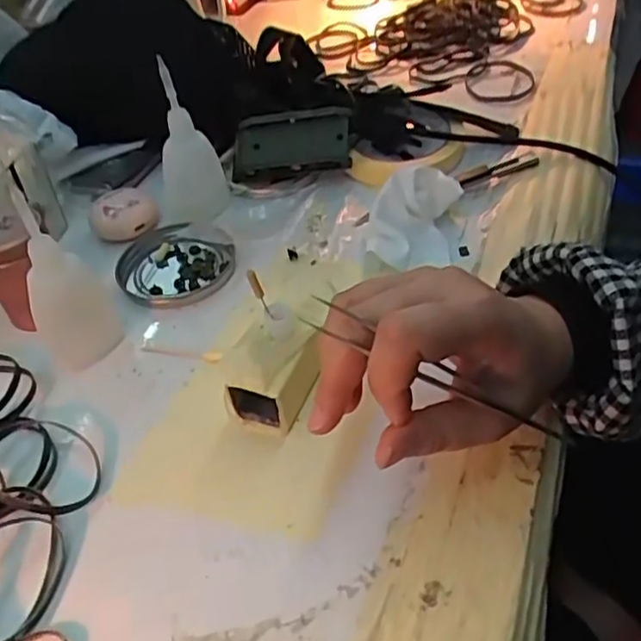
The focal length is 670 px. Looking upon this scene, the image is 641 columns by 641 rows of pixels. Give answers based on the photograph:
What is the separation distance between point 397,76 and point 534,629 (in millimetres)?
500

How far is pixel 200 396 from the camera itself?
0.369 m

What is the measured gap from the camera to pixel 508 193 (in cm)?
47.1

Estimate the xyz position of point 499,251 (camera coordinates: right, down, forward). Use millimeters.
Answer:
(115, -44, 430)

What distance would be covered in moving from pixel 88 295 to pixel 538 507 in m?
0.268

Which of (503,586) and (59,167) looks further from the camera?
(59,167)

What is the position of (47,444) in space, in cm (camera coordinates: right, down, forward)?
(-14.5, 6.6, 35.7)

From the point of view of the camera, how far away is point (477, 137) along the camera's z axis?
50.7 cm

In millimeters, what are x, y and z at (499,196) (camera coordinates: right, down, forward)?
(126, -87, 473)

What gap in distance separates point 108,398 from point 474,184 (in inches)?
11.22

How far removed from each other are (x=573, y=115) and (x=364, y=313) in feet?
1.158

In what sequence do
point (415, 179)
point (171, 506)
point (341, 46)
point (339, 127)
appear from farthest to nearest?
point (341, 46)
point (339, 127)
point (415, 179)
point (171, 506)

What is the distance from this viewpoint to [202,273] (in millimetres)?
450

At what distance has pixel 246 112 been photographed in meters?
0.511

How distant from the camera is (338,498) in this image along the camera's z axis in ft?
1.042

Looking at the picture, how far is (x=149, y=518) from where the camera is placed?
0.322 m

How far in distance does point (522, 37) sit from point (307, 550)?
561mm

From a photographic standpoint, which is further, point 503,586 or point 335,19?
point 335,19

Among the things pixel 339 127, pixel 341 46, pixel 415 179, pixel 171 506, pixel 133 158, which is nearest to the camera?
pixel 171 506

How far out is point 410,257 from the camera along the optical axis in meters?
0.429

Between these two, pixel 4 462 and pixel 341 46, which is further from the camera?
pixel 341 46

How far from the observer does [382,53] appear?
0.666m

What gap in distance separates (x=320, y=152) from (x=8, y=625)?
0.356 metres
